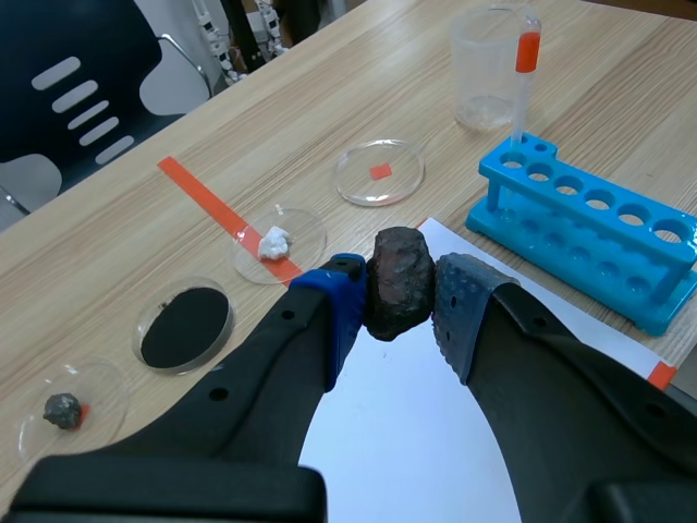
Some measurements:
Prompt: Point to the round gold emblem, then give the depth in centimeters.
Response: No round gold emblem in this image.

